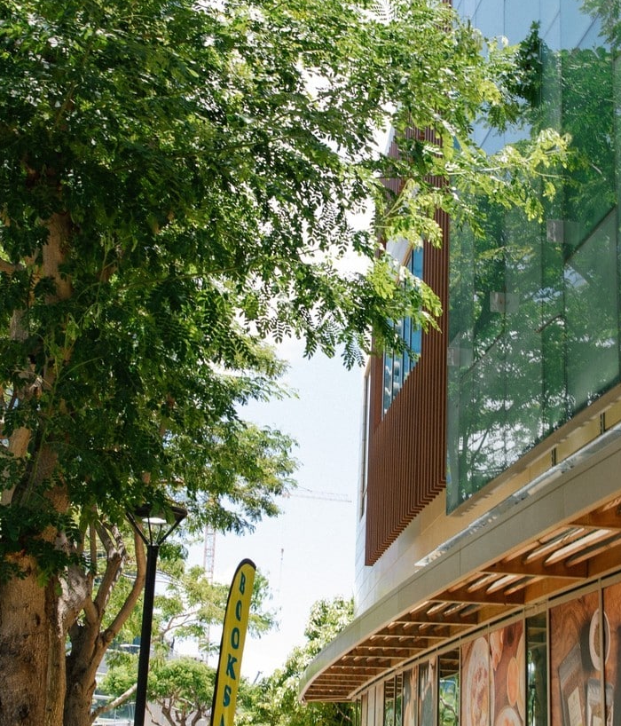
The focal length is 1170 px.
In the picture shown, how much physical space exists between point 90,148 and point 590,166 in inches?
203

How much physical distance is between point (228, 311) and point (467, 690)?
826 cm

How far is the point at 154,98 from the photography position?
7005 millimetres

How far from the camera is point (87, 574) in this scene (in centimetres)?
1430

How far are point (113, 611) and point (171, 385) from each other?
23.5m

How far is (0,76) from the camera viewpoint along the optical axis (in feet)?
23.1

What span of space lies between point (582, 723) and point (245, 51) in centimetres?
730

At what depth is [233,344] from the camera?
10.2 meters

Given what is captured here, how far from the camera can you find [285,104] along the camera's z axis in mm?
8393

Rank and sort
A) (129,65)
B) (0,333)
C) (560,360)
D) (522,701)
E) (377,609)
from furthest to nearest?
(377,609) > (522,701) > (560,360) > (0,333) > (129,65)

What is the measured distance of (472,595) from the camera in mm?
13262

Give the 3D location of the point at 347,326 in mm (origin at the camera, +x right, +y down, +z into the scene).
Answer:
(328, -311, 10237)

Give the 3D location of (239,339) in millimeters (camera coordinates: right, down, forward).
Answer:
(-637, -202, 10850)

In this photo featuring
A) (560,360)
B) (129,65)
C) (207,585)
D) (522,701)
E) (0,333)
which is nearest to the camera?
(129,65)

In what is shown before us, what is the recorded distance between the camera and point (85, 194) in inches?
293

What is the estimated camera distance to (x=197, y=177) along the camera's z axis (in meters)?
7.66

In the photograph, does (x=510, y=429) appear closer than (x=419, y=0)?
No

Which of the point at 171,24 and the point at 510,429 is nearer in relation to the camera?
the point at 171,24

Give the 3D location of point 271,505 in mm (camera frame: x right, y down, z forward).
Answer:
(-737, 2753, 22407)

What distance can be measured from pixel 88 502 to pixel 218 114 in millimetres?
2813

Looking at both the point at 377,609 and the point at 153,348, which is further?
the point at 377,609

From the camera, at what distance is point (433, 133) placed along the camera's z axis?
10.5 metres

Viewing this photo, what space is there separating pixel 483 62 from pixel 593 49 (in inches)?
67.7
